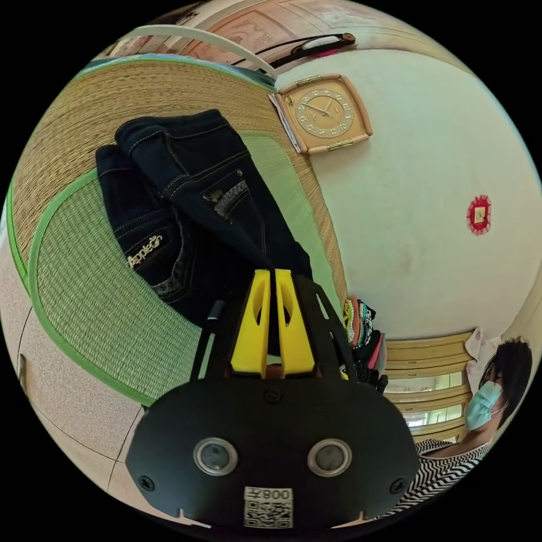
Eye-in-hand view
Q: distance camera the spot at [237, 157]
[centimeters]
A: 30.2
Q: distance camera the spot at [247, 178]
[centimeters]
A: 33.7
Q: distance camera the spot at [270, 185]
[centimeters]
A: 50.1
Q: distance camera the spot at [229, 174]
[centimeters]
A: 29.4
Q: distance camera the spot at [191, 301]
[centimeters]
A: 24.1
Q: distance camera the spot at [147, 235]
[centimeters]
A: 17.6
